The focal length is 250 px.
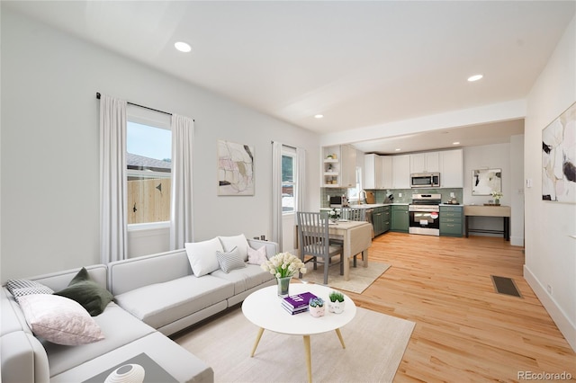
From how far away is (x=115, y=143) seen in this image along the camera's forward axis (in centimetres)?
250

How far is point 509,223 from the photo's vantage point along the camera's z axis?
659cm

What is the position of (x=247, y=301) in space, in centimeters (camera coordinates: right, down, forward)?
(-33, 92, 208)

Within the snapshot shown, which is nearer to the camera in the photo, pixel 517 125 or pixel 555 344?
pixel 555 344

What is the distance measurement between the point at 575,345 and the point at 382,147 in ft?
19.7

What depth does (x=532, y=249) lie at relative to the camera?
11.4ft

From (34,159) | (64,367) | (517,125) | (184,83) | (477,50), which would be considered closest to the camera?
(64,367)

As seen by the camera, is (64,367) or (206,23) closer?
(64,367)

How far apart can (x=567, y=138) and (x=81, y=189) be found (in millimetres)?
4287

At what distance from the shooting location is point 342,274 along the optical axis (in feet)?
13.4

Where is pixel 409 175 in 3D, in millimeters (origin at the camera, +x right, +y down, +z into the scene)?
(3961, -512, 8125)

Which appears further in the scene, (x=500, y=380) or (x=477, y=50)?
(x=477, y=50)

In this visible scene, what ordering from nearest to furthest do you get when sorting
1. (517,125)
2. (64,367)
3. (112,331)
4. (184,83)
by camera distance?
(64,367), (112,331), (184,83), (517,125)

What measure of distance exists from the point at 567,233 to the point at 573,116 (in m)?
0.99

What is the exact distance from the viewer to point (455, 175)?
733 cm

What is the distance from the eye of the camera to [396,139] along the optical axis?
20.6 ft

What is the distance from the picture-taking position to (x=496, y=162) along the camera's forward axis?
7027 mm

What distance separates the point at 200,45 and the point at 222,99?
129cm

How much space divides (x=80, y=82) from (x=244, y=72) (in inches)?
62.5

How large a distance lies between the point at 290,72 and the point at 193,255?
238cm

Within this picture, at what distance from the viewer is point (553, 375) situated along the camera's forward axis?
1.82 m

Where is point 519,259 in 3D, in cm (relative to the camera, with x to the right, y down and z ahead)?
(447, 131, 483)

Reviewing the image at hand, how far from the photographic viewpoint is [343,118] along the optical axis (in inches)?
182
